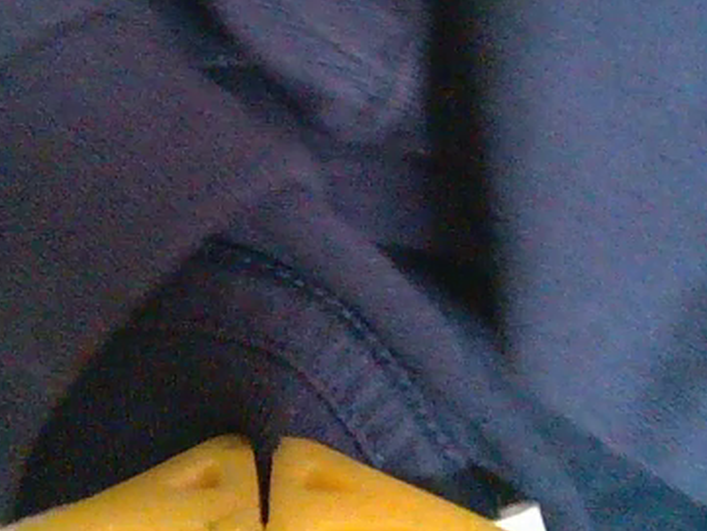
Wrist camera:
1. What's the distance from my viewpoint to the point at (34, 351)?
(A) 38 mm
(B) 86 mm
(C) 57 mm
B
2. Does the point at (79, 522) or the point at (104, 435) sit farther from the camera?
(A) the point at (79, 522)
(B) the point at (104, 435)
B
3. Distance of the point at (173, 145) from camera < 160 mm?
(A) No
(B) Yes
B
